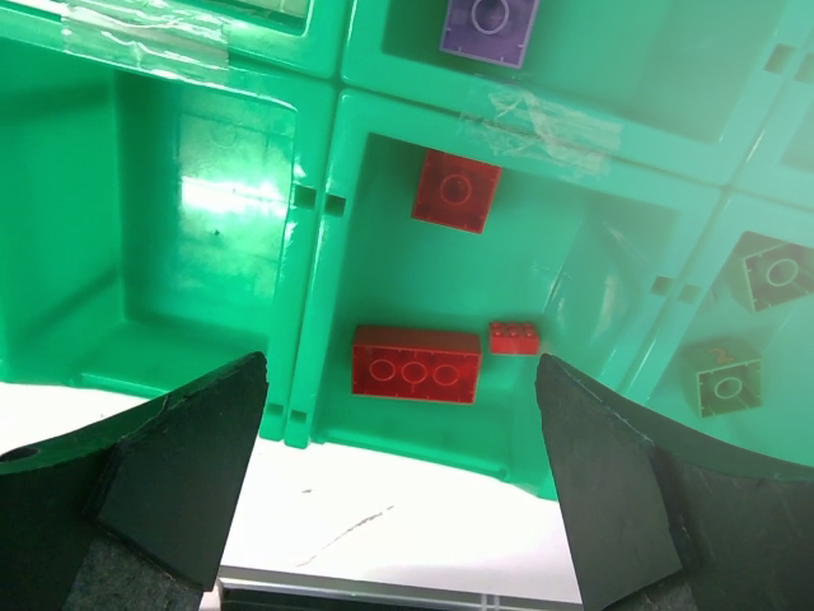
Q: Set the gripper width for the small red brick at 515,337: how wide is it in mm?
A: 16 mm.
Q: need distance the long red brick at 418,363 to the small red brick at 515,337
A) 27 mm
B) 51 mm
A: B) 51 mm
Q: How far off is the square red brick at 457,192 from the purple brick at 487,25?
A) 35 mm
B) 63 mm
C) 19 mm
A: B) 63 mm
